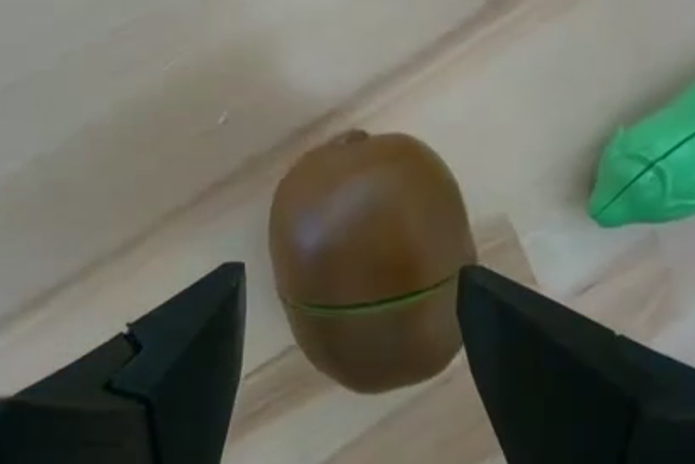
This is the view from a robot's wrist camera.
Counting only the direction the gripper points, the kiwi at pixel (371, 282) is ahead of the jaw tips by 0.9 in.
